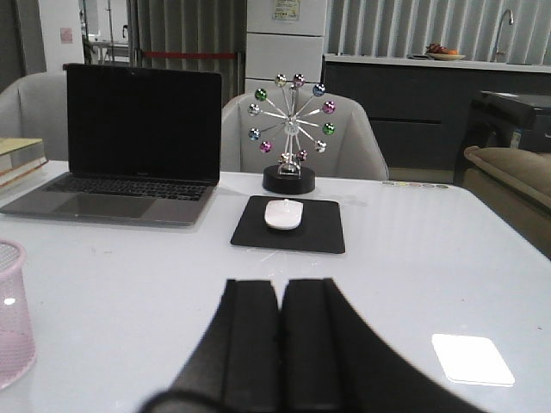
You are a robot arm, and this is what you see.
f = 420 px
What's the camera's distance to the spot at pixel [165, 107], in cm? Its depth is about 82.1 cm.
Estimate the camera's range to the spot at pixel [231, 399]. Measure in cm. Somewhere near 7.2 cm.
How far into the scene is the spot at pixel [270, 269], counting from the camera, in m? The depth is 0.544 m.
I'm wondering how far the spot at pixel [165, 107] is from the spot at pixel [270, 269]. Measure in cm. Best guess: 43.6 cm.
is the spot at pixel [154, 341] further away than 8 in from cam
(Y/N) Y.
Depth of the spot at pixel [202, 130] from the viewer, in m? That's 0.827 m.
